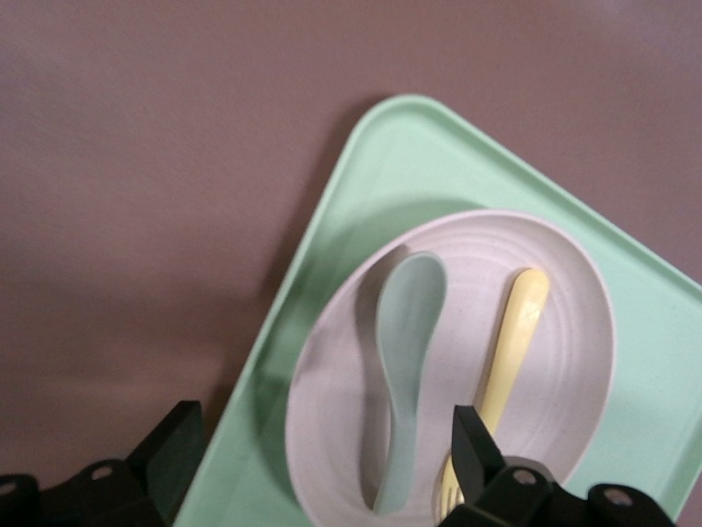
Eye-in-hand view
<question>How far is the spoon at <412, 293> in front of your fingers, counting only the gripper's forward direction in mm? No need to be exact. Don't use digits.</question>
<answer>Forty-five millimetres.</answer>
<question>Teleop check — nudging the hand 200 millimetres forward, would it still be short of the fork? Reply YES or NO.</question>
<answer>NO.</answer>
<question>Gripper-to-fork alignment offset, please. Report lengths in mm. No need to be exact. Don't use digits.</question>
<answer>Right by one hundred seven millimetres, then up by forty-four millimetres.</answer>
<question>how far is the hand from the tray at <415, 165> at the finger tips
Report lengths in mm. No need to be exact. Don't use digits.</question>
<answer>One hundred thirty-one millimetres.</answer>
<question>How close are the fingertips to the plate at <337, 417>, distance-wise in mm? No need to be exact. Don't use digits.</question>
<answer>Fifty-three millimetres.</answer>
